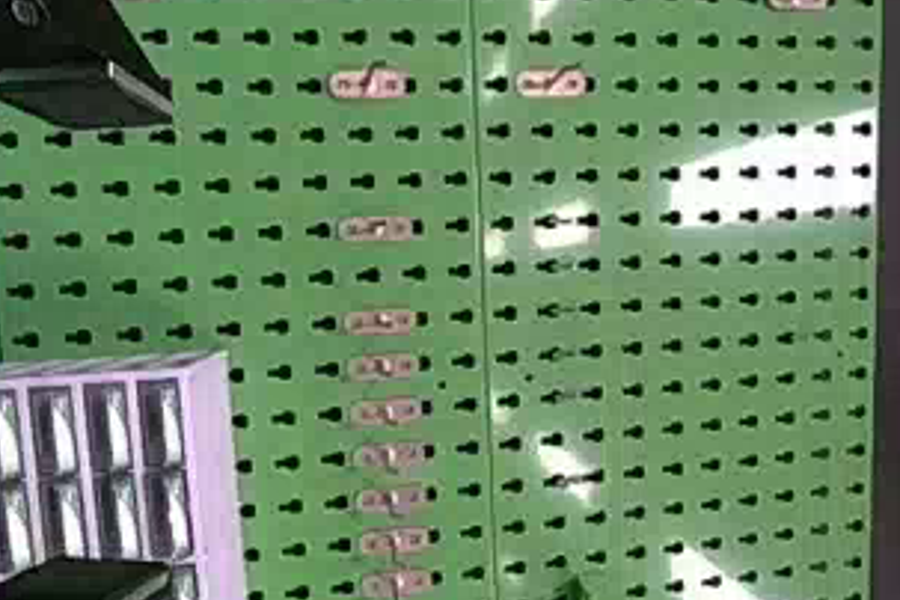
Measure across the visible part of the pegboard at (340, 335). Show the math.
True size ≈ 98.7 cm
Endpoints: (4, 335), (871, 335)
Apparent size = 871 − 4 = 867 px
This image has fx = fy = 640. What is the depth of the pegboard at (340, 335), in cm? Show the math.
Distance from the camera = focal length × true size ÷ apparent size = 640 × 98.7 ÷ 867 = 72.9 cm
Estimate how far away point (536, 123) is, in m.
0.70
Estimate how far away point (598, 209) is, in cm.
72.4
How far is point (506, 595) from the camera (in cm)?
75.2
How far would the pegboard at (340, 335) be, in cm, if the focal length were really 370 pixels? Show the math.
Distance from the camera = focal length × true size ÷ apparent size = 370 × 98.7 ÷ 867 = 42.1 cm
